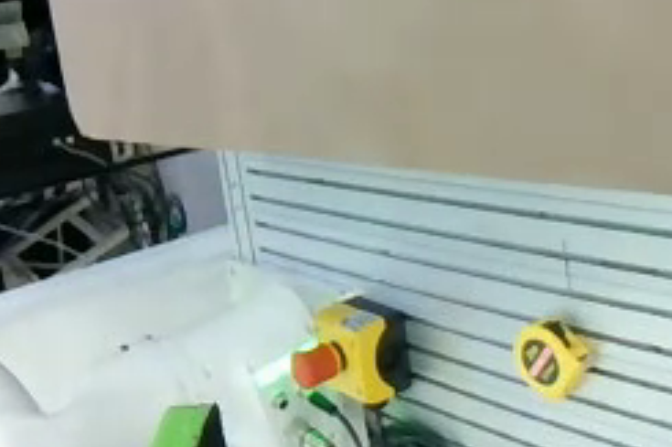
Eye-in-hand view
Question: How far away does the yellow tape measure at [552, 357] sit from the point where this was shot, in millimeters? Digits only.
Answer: 758

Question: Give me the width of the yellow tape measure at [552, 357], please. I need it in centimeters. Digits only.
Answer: 6

